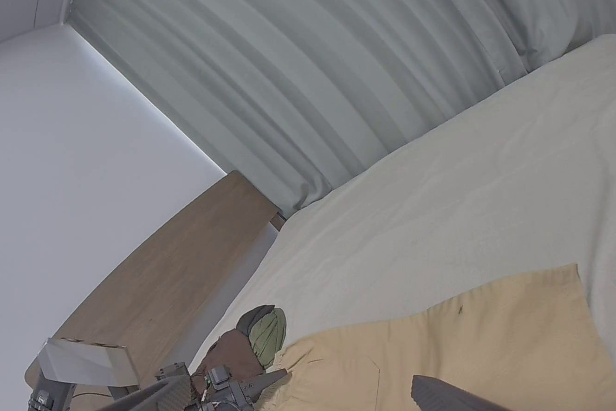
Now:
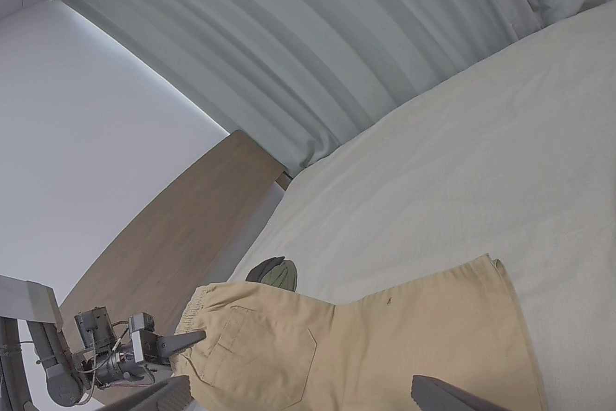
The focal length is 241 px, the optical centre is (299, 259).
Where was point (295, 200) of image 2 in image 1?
[287, 244]
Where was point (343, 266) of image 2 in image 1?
[330, 321]
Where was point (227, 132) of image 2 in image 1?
[224, 172]
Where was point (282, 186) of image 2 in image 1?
[276, 227]
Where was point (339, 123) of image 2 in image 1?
[332, 169]
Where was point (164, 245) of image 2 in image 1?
[157, 283]
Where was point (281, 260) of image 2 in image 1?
[271, 308]
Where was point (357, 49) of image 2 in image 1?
[350, 98]
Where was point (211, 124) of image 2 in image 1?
[209, 163]
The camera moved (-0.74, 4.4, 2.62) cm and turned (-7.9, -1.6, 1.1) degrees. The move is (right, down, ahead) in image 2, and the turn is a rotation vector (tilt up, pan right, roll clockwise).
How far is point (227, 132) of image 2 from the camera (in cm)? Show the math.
Same point in image 1: (224, 172)
Lens distortion: too large to triangulate
Depth ≈ 135.4 cm
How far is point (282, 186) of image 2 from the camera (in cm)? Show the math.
Same point in image 1: (276, 227)
Lens distortion: small
With the camera's turn undone = (276, 227) rotated by (7.9, 1.6, -1.1) degrees = (281, 193)
Shift in y = 193 - 186 = 7 px, too small to triangulate
Depth ≈ 143.4 cm
